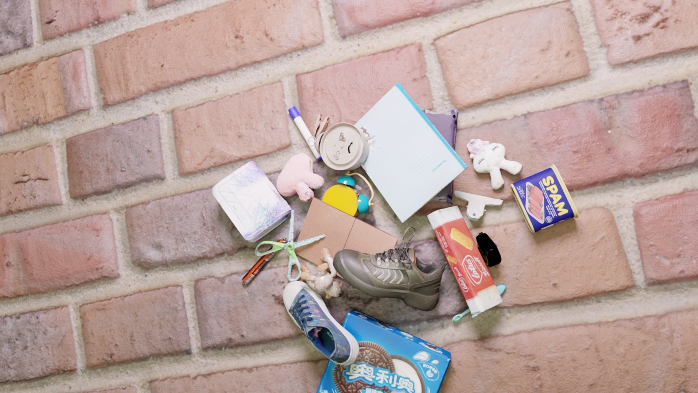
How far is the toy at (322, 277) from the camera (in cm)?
110.6
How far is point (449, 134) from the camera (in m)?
1.046
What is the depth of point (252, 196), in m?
1.129
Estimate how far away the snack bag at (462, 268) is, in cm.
103.0
